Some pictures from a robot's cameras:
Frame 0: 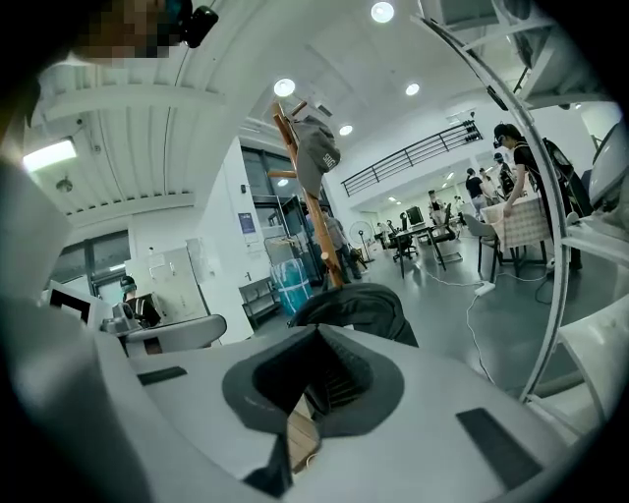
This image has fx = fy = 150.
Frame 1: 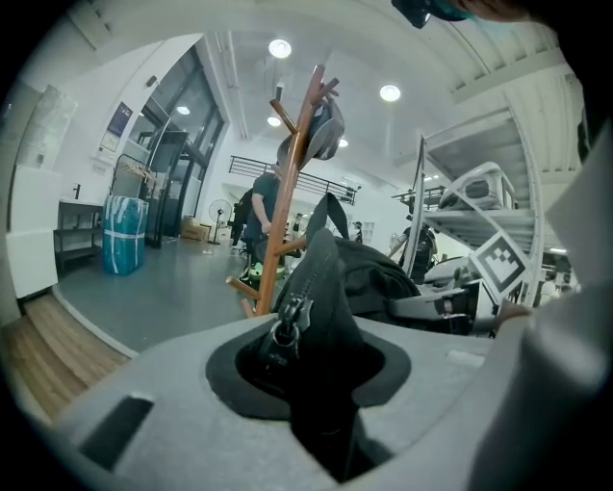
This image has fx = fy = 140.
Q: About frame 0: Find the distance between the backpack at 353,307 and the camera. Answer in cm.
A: Roughly 31 cm from the viewpoint.
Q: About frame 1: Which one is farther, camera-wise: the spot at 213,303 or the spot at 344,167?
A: The spot at 344,167 is further.
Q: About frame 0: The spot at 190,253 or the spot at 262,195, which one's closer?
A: The spot at 190,253 is in front.
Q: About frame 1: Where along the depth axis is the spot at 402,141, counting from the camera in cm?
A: 415 cm, roughly.
